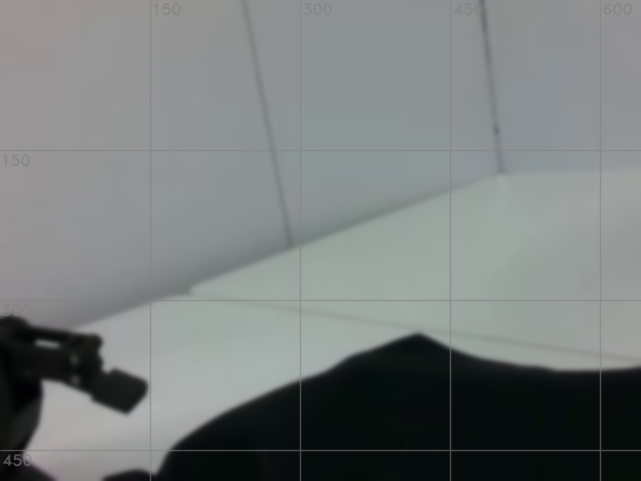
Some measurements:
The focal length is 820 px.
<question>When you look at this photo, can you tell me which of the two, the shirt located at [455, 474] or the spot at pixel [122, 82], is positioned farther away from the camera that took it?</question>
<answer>the spot at pixel [122, 82]</answer>
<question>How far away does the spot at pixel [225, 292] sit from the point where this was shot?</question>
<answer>86.1 cm</answer>
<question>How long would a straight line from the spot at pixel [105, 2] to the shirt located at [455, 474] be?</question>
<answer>68.3 cm</answer>
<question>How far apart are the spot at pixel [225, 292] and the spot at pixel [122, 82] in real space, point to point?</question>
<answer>26.0 cm</answer>
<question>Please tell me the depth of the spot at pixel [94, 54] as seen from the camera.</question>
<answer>88.8 cm</answer>
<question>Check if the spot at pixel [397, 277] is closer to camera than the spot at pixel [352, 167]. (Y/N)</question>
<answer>Y</answer>
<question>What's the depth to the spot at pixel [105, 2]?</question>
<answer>88.9 cm</answer>
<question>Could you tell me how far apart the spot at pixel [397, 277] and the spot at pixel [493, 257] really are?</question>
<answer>9.7 cm</answer>
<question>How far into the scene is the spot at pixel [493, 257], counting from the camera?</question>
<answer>80.0 cm</answer>
